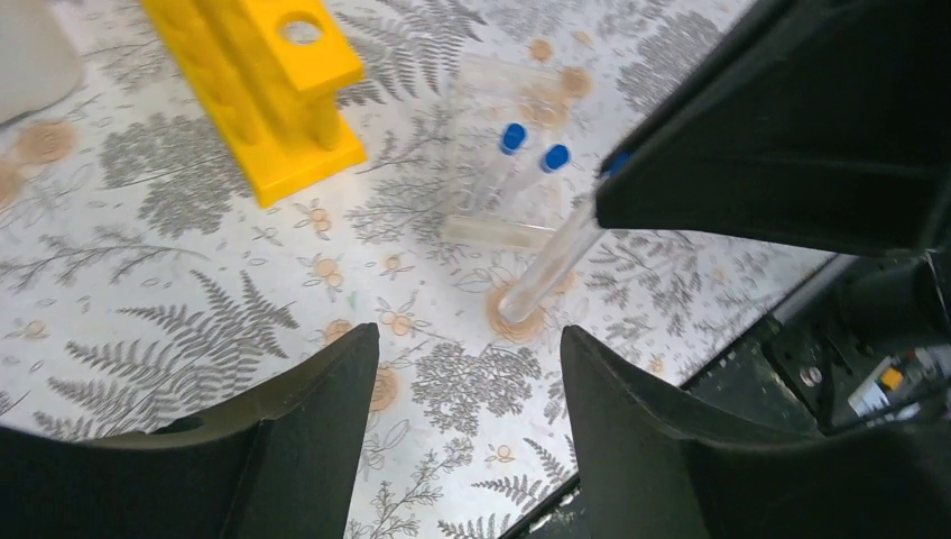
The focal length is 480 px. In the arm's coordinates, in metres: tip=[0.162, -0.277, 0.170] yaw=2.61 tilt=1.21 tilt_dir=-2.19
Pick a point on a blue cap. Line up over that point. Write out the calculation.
Blue cap: at (513, 137)
Going straight down, the gripper lands at: (409, 387)
Error right in the picture ≈ 0.041 m
Error up in the picture ≈ 0.129 m
Picture right, in the arm's axes = (cos(yaw), sin(yaw)) = (cos(2.61), sin(2.61)) = (-0.862, 0.507)
Picture up, in the arm's axes = (-sin(yaw), cos(yaw)) = (-0.507, -0.862)
Move = error right * picture right + error up * picture up = 0.041 * (-0.862, 0.507) + 0.129 * (-0.507, -0.862) = (-0.101, -0.090) m
Goal = tip + move = (0.162, -0.277) + (-0.101, -0.090) = (0.061, -0.367) m
Length of the move = sqrt((-0.101)^2 + (-0.090)^2) = 0.135 m
Lined up before the move (within 0.02 m)? 0.135 >= 0.02, so no
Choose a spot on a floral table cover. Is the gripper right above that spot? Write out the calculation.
Floral table cover: at (153, 270)
Going straight down, the gripper lands at: (409, 387)
Error right in the picture ≈ -0.155 m
Error up in the picture ≈ 0.063 m
Picture right, in the arm's axes = (cos(yaw), sin(yaw)) = (cos(2.61), sin(2.61)) = (-0.862, 0.507)
Picture up, in the arm's axes = (-sin(yaw), cos(yaw)) = (-0.507, -0.862)
Move = error right * picture right + error up * picture up = -0.155 * (-0.862, 0.507) + 0.063 * (-0.507, -0.862) = (0.102, -0.133) m
Goal = tip + move = (0.162, -0.277) + (0.102, -0.133) = (0.264, -0.410) m
Length of the move = sqrt(0.102^2 + (-0.133)^2) = 0.168 m
Lined up (within 0.02 m)? 0.168 >= 0.02, so no
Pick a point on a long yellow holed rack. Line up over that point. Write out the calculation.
Long yellow holed rack: at (222, 55)
Going straight down, the gripper lands at: (409, 387)
Error right in the picture ≈ -0.138 m
Error up in the picture ≈ 0.210 m
Picture right, in the arm's axes = (cos(yaw), sin(yaw)) = (cos(2.61), sin(2.61)) = (-0.862, 0.507)
Picture up, in the arm's axes = (-sin(yaw), cos(yaw)) = (-0.507, -0.862)
Move = error right * picture right + error up * picture up = -0.138 * (-0.862, 0.507) + 0.210 * (-0.507, -0.862) = (0.012, -0.251) m
Goal = tip + move = (0.162, -0.277) + (0.012, -0.251) = (0.174, -0.528) m
Length of the move = sqrt(0.012^2 + (-0.251)^2) = 0.251 m
Lined up before the move (within 0.02 m)? 0.251 >= 0.02, so no
